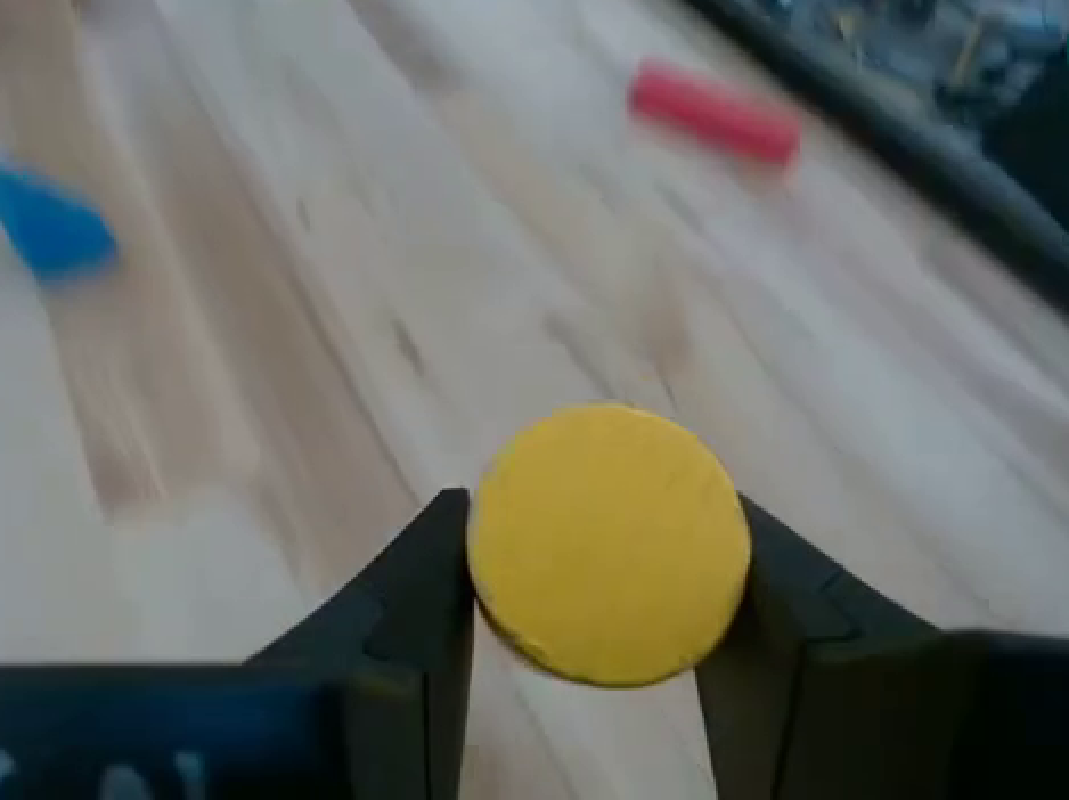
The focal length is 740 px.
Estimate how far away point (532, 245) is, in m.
0.32
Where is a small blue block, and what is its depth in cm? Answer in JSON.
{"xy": [60, 238], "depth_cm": 24.2}
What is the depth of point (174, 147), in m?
0.31
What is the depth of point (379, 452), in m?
0.23
